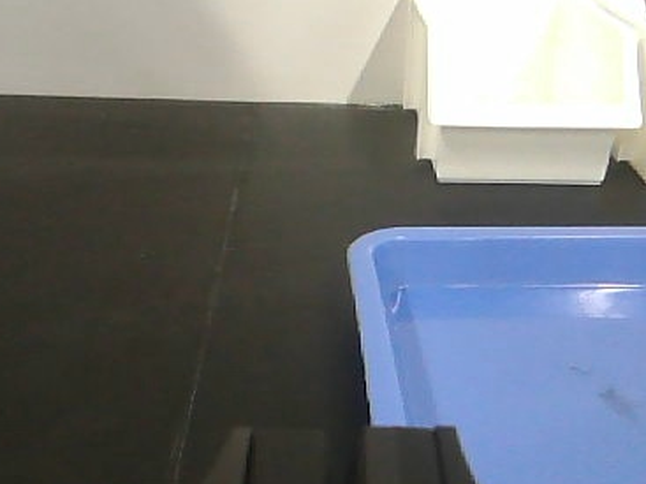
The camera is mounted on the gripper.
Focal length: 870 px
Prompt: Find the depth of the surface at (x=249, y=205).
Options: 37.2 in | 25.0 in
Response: 25.0 in

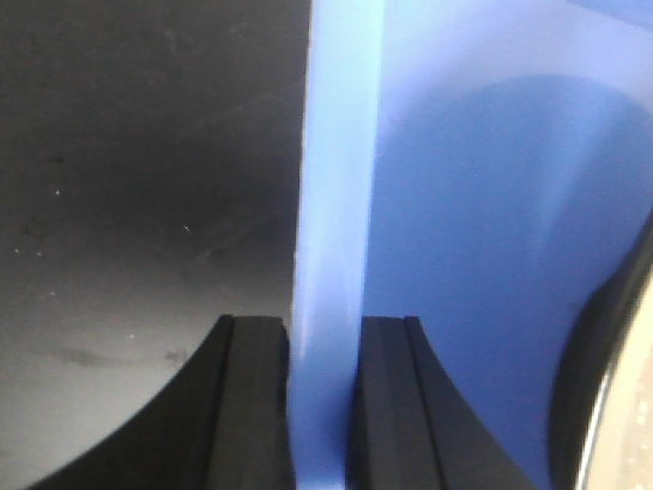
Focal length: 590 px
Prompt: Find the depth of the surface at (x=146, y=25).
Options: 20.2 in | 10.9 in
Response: 10.9 in

